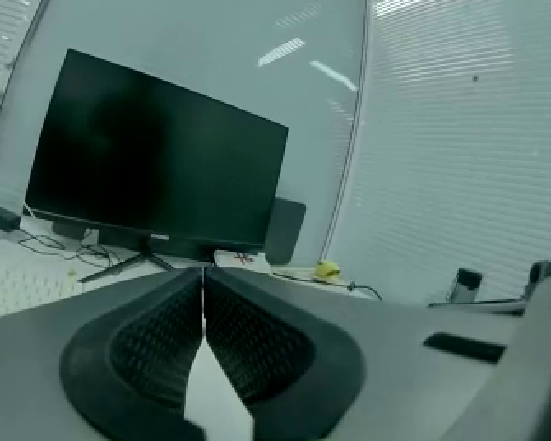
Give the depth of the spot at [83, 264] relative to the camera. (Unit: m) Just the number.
0.46

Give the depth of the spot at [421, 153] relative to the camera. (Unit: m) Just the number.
0.88

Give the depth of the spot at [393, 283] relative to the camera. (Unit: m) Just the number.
0.93

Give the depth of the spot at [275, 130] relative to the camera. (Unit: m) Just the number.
0.68

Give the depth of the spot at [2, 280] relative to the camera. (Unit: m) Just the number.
0.25

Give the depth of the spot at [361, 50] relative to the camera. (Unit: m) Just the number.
1.05

